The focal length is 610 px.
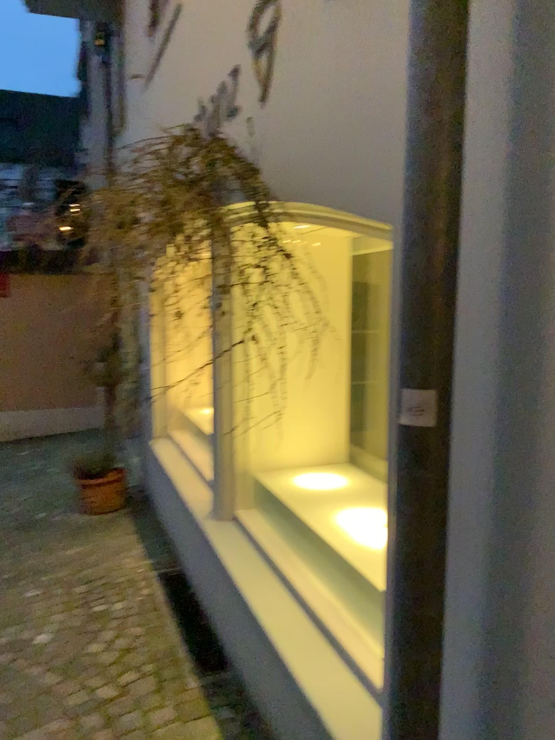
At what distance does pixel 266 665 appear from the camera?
188 cm

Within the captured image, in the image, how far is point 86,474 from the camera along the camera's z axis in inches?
181

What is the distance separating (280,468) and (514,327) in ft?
6.64

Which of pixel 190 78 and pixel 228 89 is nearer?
pixel 228 89

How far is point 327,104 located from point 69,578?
291cm

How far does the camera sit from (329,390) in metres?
2.76

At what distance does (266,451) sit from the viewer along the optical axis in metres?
2.78

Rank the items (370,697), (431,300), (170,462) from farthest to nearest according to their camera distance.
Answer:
(170,462) → (370,697) → (431,300)

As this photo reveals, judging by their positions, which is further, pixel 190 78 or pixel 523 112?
pixel 190 78

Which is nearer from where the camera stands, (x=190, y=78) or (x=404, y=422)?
(x=404, y=422)

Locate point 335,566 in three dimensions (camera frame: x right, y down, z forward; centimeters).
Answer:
(19, 65, 196)

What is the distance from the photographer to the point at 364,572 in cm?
181

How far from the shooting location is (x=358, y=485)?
244 centimetres

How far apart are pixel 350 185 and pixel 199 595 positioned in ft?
7.53

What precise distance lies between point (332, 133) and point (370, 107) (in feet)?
0.71

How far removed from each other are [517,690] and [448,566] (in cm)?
19

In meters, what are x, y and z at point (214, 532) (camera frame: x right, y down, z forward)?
(-0.27, 0.74, 2.66)

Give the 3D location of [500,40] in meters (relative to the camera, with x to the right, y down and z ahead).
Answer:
(0.31, -0.45, 0.86)

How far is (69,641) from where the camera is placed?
2678mm

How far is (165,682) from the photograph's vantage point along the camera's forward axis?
2.33m

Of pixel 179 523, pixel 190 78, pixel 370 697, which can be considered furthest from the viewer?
pixel 179 523

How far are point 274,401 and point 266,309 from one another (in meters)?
0.76

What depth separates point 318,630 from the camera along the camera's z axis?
1.81 meters
